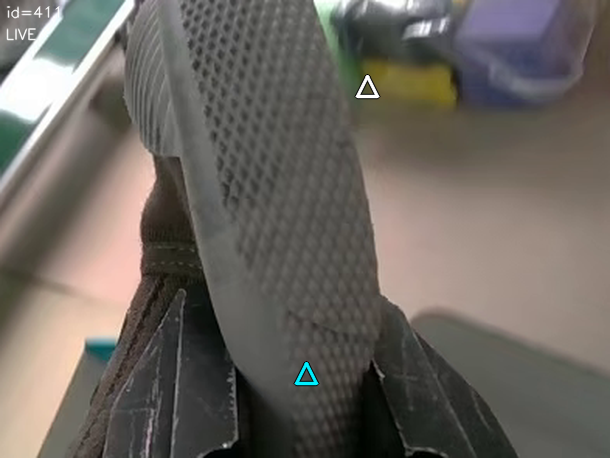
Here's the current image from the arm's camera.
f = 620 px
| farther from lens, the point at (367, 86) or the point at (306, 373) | The point at (367, 86) |
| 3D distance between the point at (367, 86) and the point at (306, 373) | 37 cm |
